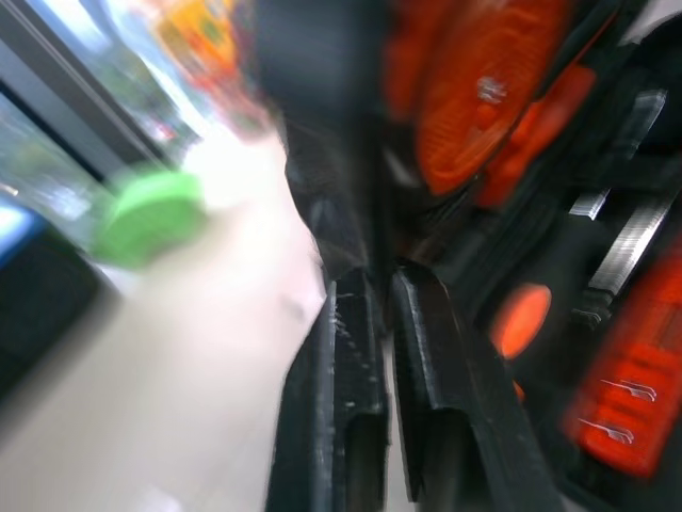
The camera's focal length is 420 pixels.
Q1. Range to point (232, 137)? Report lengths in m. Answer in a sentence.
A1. The distance between the lens and point (232, 137) is 0.511 m.

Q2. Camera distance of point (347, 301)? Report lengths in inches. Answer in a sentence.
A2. Along the camera's viewing axis, point (347, 301) is 2.9 in out.

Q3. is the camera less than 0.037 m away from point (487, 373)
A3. No.

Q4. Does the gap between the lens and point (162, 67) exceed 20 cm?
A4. Yes.

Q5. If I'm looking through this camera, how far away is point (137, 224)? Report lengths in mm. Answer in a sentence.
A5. Measured from the camera, point (137, 224) is 386 mm away.

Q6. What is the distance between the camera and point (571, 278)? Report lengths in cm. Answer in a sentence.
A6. Seen from the camera, point (571, 278) lies at a depth of 15.8 cm.

